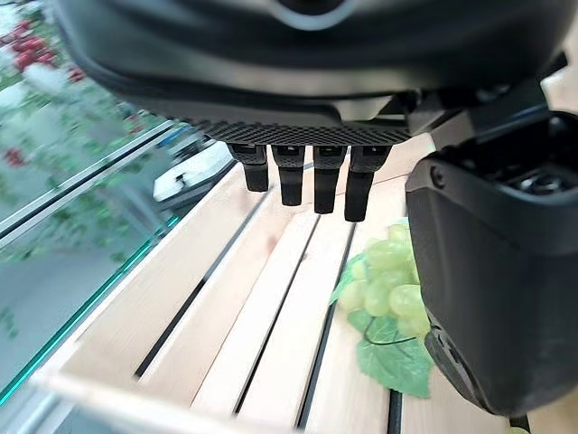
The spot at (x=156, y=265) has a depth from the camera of 11 inches.
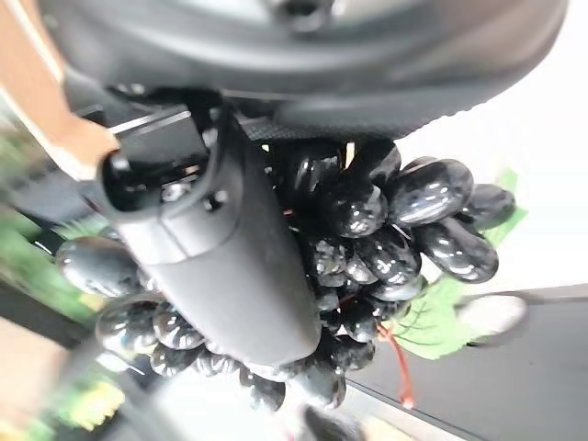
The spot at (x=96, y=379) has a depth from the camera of 9 inches.
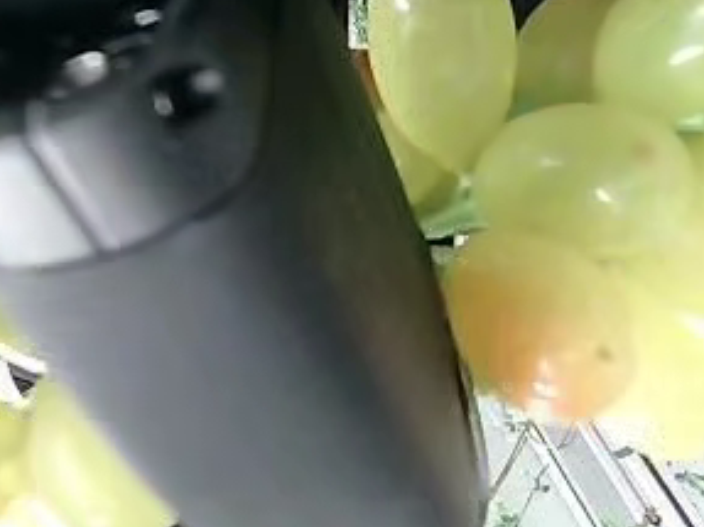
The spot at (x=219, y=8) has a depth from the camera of 2 inches.
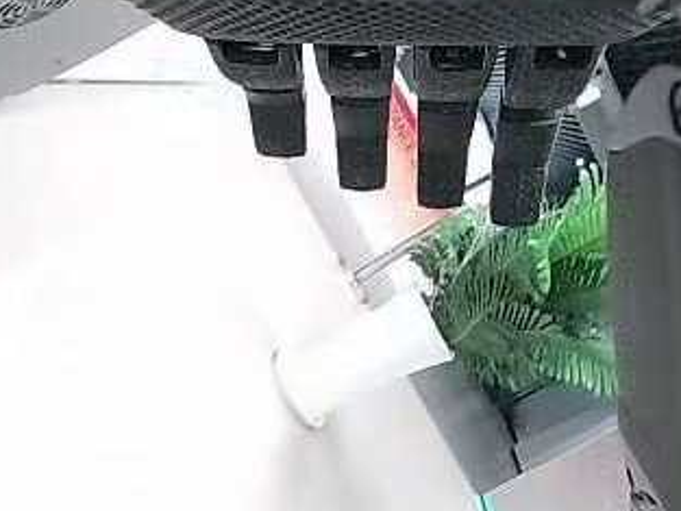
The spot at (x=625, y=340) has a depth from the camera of 4 inches.
